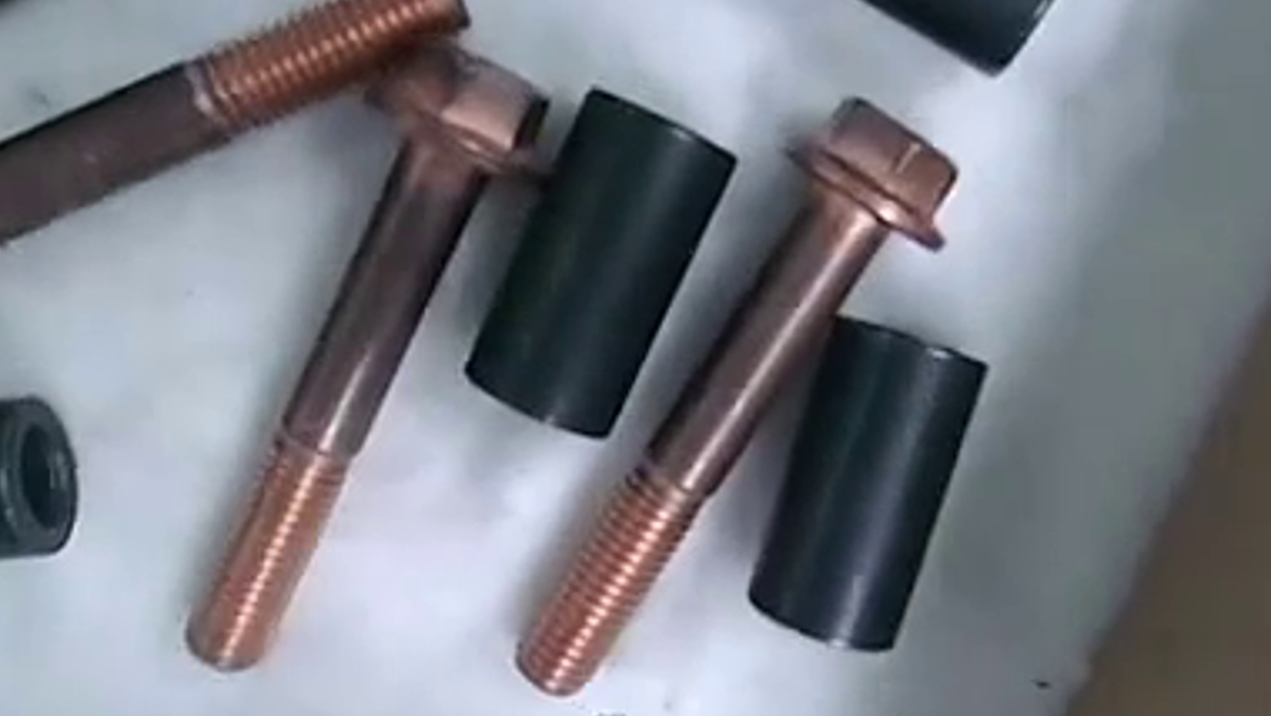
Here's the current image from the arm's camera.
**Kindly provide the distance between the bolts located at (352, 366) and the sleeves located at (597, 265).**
Looks like 29 mm.

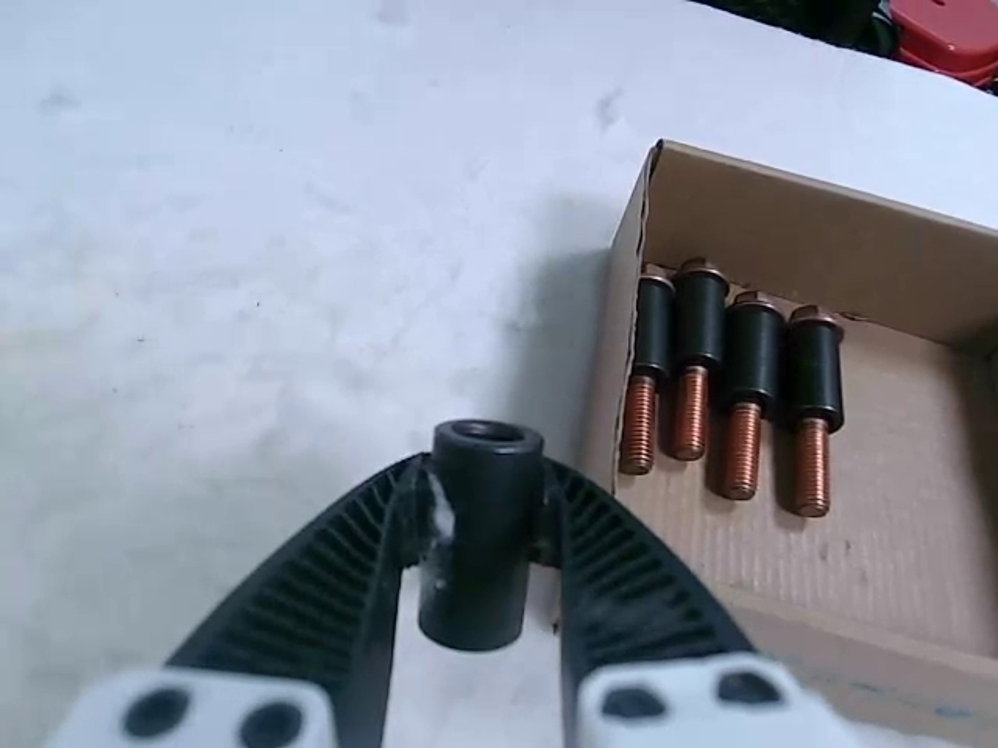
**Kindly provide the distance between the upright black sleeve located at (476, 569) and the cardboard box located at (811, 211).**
Looks like 177 mm.

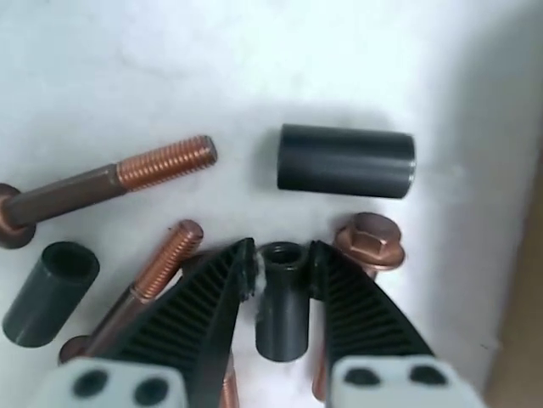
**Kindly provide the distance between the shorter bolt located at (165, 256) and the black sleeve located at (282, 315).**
Looks like 43 mm.

